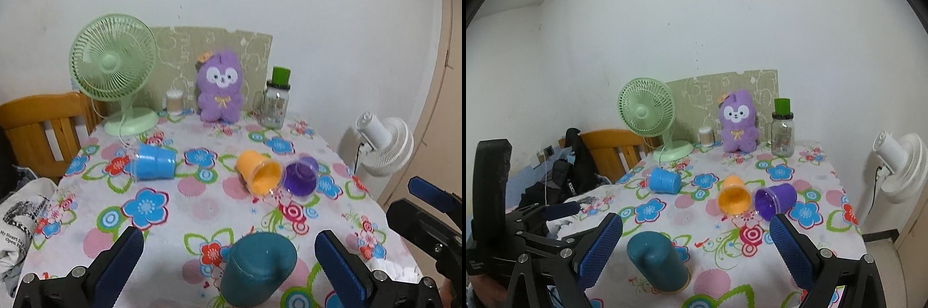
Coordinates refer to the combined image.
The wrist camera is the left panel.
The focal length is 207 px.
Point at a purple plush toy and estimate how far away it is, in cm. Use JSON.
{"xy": [221, 89], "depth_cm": 56.4}
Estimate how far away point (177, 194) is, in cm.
36.4
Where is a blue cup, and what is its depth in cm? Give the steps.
Pixel: (155, 163)
Edge pixels: (152, 180), (153, 145)
Size in the image = sqrt((153 - 152)^2 + (180 - 145)^2) = 35 px
Real size: about 6.5 cm
Distance from the camera = focal length * real size / size in the image = 207 * 6.5 / 35 = 38.4 cm
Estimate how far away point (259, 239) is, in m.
0.181
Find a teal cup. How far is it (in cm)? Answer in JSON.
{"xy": [256, 271], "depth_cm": 15.6}
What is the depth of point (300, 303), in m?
0.220
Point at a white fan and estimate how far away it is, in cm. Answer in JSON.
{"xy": [384, 146], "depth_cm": 66.8}
